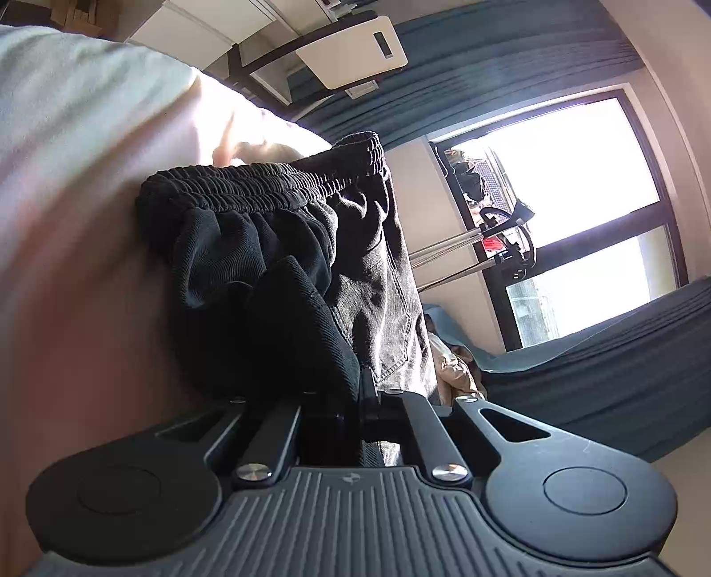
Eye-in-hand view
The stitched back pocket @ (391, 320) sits 0.44 meters from the camera.
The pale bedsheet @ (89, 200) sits 0.12 meters from the camera.
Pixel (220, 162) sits 0.24 meters from the camera.
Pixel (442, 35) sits 1.34 meters from the camera.
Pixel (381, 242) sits 0.40 meters from the camera.
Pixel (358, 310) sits 0.36 meters from the camera.
